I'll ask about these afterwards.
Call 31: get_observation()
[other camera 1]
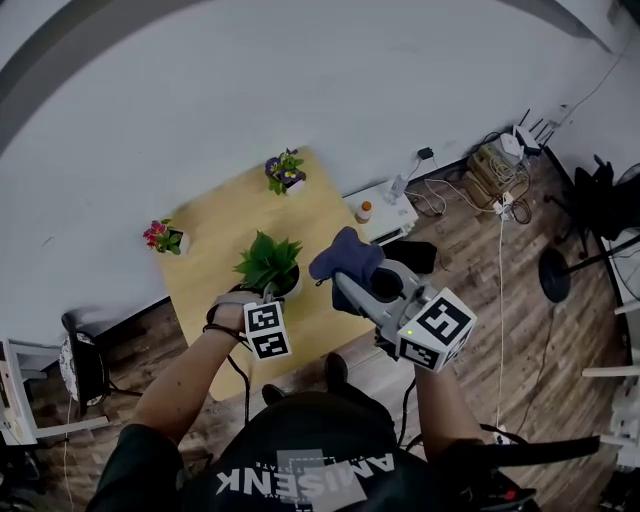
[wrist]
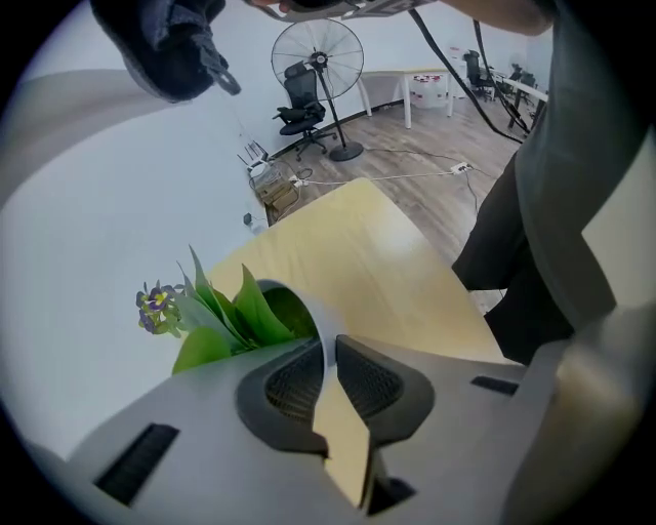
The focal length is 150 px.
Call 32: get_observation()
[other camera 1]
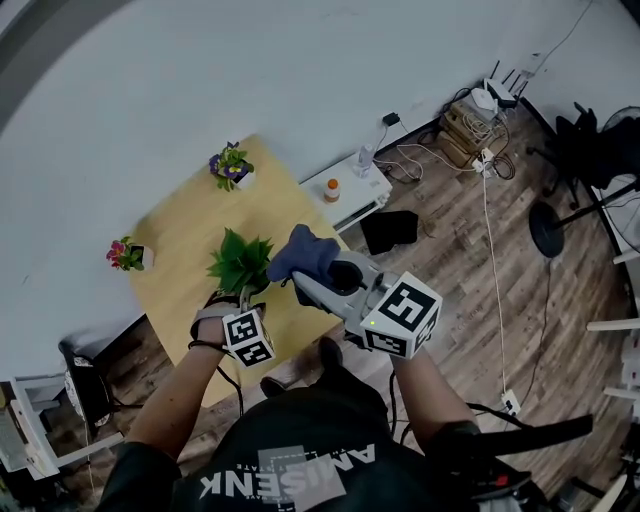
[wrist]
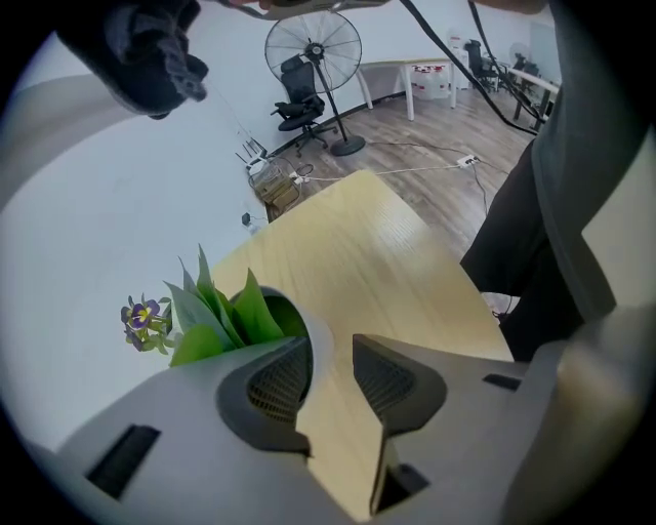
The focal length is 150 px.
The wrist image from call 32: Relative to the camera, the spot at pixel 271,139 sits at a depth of 180.7 cm.
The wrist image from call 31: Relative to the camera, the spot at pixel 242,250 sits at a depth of 32.8 cm.
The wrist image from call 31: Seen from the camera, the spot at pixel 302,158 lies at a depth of 185.0 cm.
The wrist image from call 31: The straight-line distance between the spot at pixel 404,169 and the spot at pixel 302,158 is 134.0 cm.
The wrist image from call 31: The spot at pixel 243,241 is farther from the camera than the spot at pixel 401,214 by 57.9 cm.
